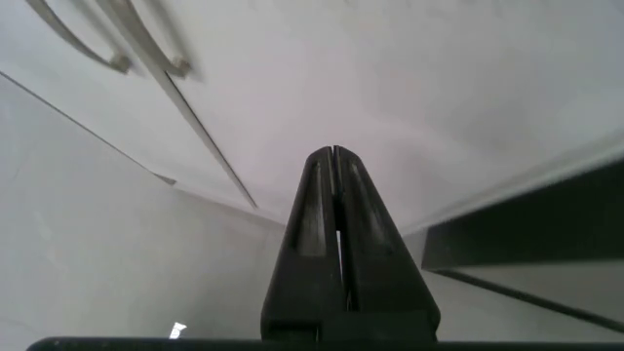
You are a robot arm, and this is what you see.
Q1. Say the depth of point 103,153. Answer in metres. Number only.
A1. 0.954

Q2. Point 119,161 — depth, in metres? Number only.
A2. 0.960

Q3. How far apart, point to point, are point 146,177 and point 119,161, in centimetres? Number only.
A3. 9.7

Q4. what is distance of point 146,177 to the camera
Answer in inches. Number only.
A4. 37.9

